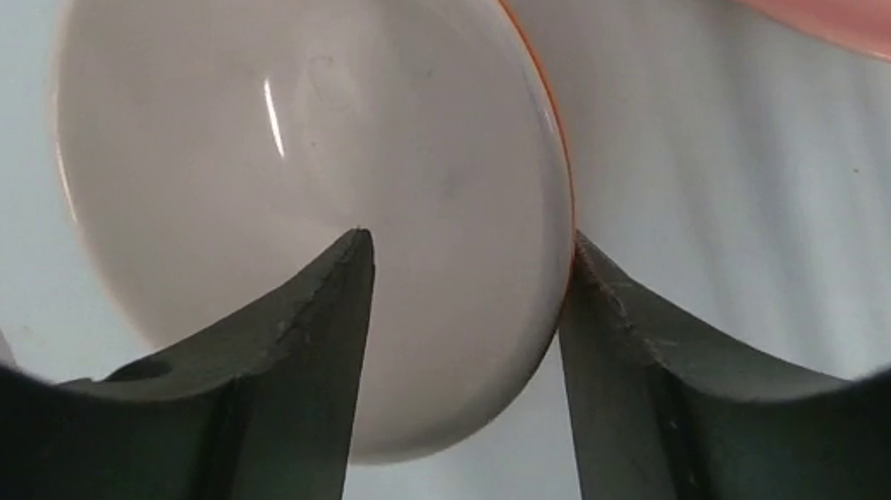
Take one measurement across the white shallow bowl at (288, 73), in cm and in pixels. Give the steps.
Actual size: about 10.7 cm
Opposite edges: (65, 5), (563, 284)
Apparent size = sqrt((563 - 65)^2 + (284 - 5)^2) = 571 px
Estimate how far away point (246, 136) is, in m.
0.162
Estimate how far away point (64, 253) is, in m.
0.243
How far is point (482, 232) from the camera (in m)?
0.151
